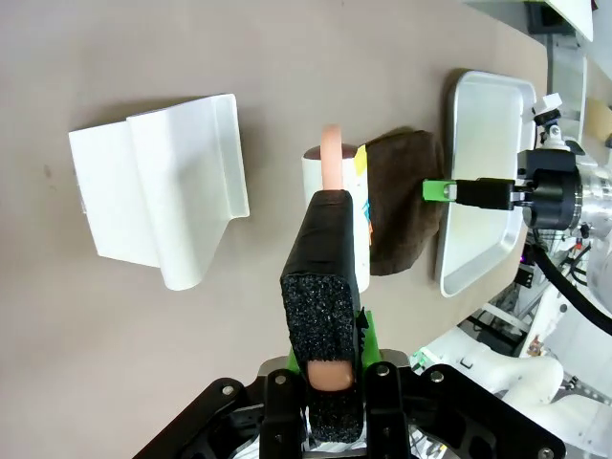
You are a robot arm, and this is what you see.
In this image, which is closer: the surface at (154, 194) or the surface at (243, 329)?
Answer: the surface at (154, 194)
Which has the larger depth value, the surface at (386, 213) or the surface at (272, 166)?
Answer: the surface at (386, 213)
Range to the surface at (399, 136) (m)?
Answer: approx. 0.380 metres
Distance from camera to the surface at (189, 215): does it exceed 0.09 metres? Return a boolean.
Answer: true
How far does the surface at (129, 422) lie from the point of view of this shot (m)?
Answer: approx. 0.315 metres
